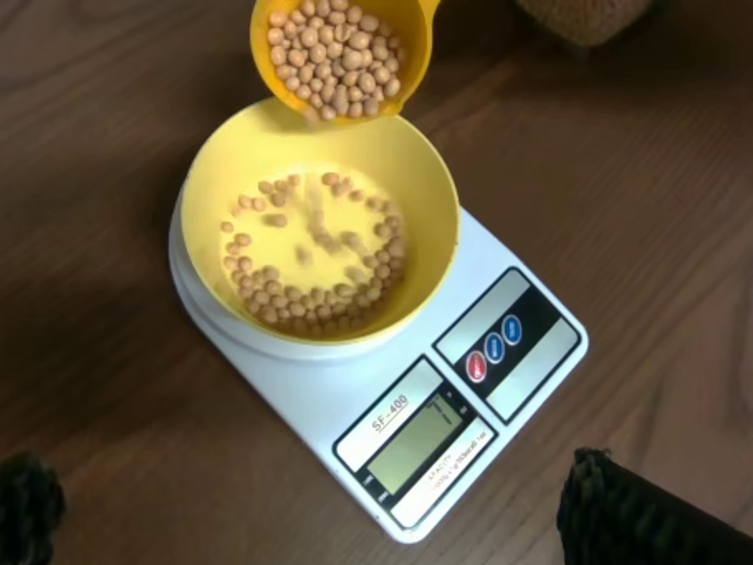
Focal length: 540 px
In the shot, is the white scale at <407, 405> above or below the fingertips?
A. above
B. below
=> A.
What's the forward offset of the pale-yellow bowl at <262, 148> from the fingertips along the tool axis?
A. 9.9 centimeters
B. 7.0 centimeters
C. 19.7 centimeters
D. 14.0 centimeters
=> C.
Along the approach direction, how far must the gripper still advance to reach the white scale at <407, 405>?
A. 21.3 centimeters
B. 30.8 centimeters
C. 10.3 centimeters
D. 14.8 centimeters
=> D.
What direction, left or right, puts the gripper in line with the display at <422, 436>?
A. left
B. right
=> B.
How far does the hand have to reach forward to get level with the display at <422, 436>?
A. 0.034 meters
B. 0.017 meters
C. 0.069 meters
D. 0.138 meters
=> D.
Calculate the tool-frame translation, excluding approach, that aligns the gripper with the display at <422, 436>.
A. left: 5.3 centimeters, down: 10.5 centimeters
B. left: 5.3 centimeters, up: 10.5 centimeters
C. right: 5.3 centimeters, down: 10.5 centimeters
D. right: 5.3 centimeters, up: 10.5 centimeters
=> C.
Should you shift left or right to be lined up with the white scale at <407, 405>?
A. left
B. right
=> B.
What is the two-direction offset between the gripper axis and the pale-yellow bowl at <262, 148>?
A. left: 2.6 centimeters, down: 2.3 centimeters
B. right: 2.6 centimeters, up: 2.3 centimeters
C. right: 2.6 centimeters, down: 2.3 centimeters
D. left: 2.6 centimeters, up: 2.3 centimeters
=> D.
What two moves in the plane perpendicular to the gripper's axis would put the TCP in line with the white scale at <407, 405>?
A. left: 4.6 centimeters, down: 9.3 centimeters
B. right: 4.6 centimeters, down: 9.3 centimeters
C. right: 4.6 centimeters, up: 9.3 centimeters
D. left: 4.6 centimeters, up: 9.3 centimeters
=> B.
